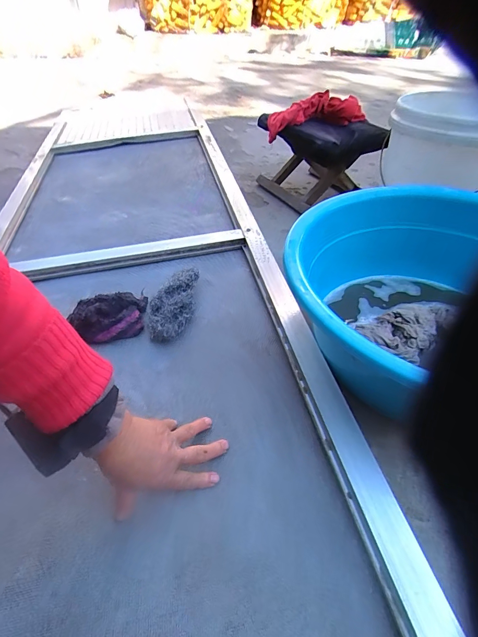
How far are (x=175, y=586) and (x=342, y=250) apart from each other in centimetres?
54.7

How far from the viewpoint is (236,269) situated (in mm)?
721

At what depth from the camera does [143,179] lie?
1.12 m

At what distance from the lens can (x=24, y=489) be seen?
1.329 ft

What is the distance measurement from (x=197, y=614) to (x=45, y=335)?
0.30 meters

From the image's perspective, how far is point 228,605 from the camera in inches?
13.01

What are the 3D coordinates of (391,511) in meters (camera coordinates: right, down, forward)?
(0.159, 0.203, 0.359)

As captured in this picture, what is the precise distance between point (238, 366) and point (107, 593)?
308 millimetres

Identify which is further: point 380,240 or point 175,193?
point 175,193

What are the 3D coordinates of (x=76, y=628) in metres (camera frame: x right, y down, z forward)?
(-0.149, 0.285, 0.315)

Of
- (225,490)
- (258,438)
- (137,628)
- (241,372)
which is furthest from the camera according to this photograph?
(241,372)

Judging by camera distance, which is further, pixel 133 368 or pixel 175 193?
pixel 175 193

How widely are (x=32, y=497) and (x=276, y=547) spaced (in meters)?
0.28

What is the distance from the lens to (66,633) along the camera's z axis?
31.2cm

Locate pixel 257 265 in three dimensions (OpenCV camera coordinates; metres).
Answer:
(0.036, -0.106, 0.686)

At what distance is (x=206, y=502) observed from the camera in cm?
39.8

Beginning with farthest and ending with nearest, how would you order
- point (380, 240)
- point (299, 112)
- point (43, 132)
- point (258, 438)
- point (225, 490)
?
point (43, 132) → point (299, 112) → point (380, 240) → point (258, 438) → point (225, 490)

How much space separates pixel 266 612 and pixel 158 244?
63.4cm

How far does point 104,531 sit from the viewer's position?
375 mm

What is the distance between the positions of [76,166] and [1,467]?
1119mm

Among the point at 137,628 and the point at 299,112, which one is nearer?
the point at 137,628

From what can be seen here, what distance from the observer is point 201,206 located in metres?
0.94

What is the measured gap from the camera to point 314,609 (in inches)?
12.81
